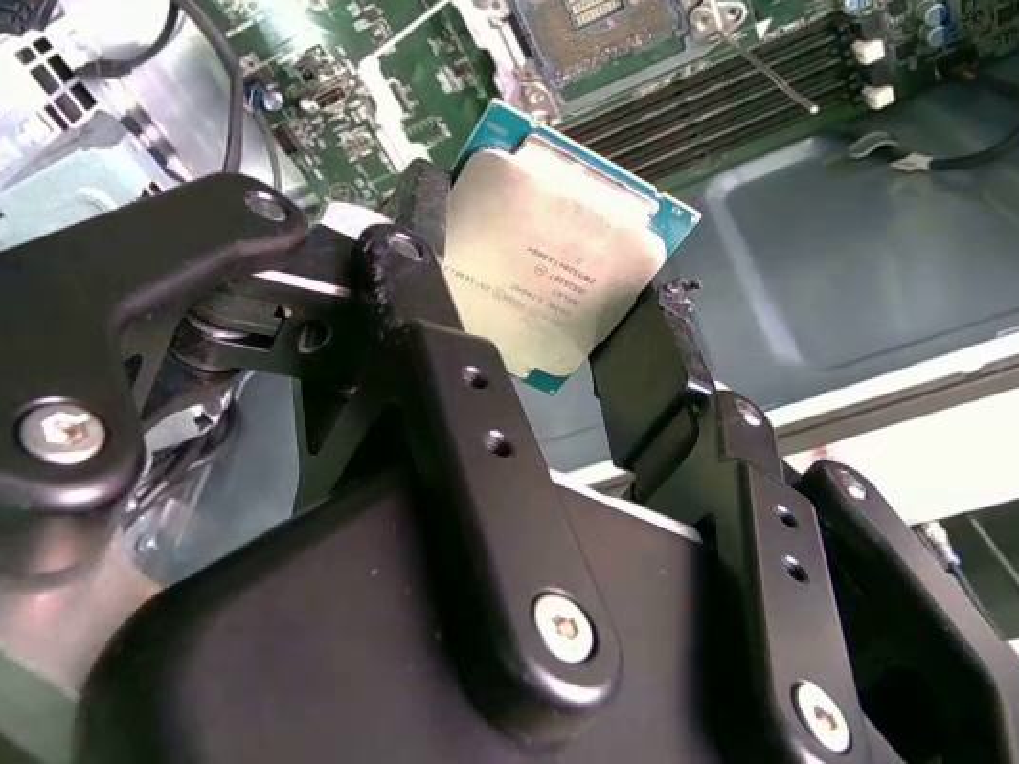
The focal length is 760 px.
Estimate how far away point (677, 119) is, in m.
0.31
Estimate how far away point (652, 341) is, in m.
0.14
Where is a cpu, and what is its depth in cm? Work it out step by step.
Pixel: (550, 251)
Edge pixels: (449, 199), (628, 307)
Apparent size = √((628 − 449)² + (307 − 199)²) = 209 px
True size ≈ 4.1 cm
Distance = focal length × true size / apparent size = 760 × 4.1 / 209 = 14.9 cm
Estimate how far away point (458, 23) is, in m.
0.30
